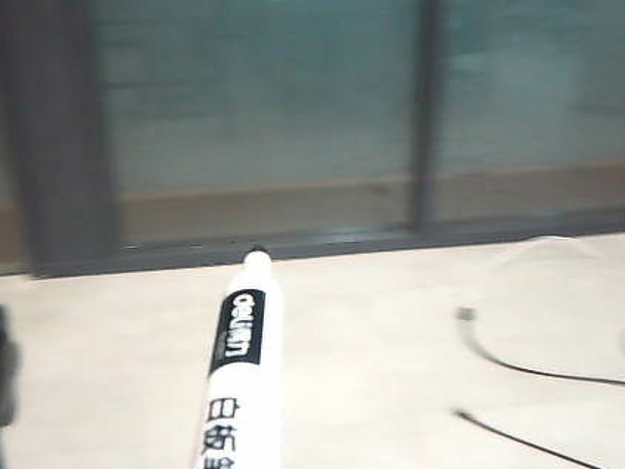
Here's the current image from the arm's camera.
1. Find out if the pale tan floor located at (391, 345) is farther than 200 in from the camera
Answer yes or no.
no
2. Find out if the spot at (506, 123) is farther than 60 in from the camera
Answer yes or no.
yes
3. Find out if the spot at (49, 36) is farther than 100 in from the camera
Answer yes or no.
no
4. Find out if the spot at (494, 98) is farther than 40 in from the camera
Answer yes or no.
yes
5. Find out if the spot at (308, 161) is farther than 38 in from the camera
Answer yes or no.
yes
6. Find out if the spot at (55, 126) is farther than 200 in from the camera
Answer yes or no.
no
